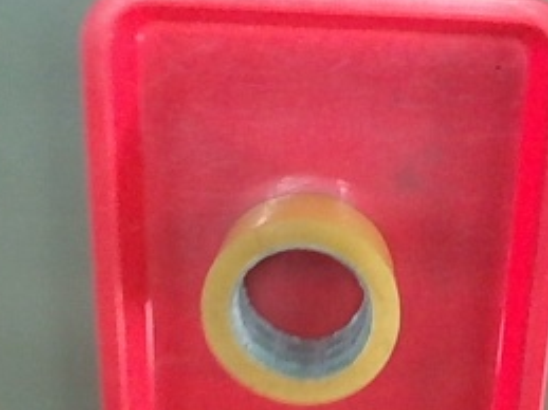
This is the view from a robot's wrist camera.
Query: Between the tape at [282, 366] and the red tray at [419, 108], how far is it (metres)? Round it. Digits only.
Result: 0.17
Query: Could you tell me the width of the tape (metres)? Round it. Digits only.
Result: 0.11
Query: What is the depth value of the tape (metres)? Round it. Digits only.
Result: 0.47
